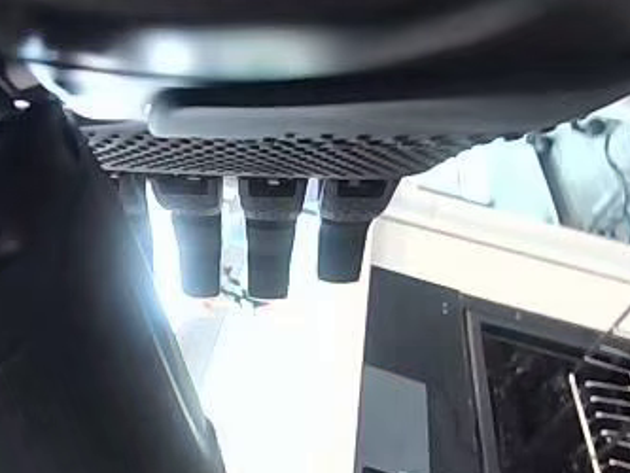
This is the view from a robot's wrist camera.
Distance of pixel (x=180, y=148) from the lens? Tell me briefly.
It's roughly 84 mm from the lens.

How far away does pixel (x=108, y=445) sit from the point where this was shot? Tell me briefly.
I'd estimate 61 mm.

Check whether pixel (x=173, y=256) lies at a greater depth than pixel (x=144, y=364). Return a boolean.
True

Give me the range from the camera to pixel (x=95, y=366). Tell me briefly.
About 59 mm.

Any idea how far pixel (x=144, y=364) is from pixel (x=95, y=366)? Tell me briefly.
Best guess: 7 mm.

